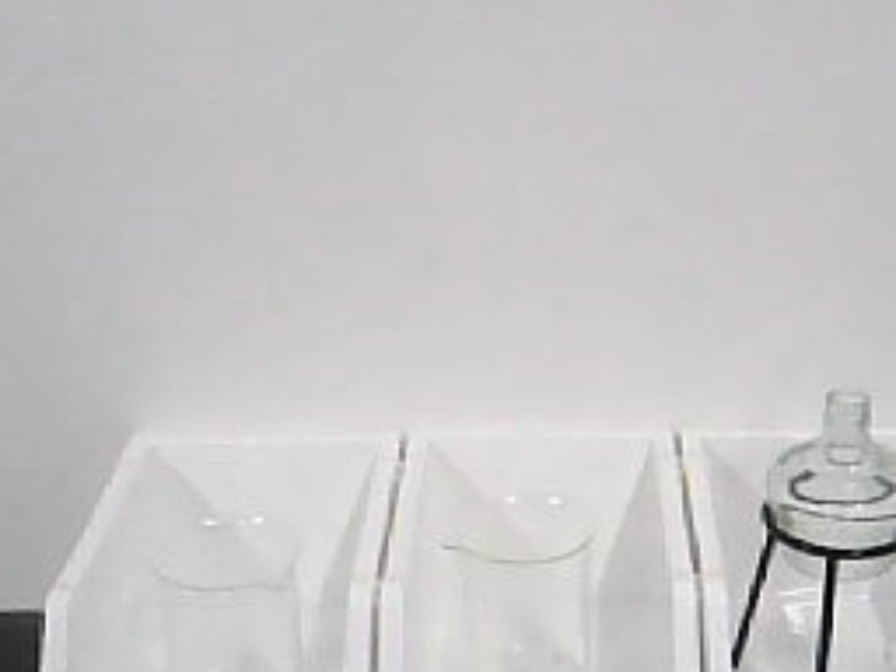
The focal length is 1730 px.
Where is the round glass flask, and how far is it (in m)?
(848, 488), 0.893 m
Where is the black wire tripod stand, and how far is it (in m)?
(827, 589), 1.020 m
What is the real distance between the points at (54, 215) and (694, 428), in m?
0.375
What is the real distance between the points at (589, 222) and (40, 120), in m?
0.298
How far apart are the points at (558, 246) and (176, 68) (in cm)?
22.3
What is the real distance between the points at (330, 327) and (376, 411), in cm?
5.6
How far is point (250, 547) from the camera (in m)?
1.000
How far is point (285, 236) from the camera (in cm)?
94.5
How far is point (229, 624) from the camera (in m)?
0.996
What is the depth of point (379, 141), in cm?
92.7
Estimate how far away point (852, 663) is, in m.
0.978
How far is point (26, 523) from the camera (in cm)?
101.4
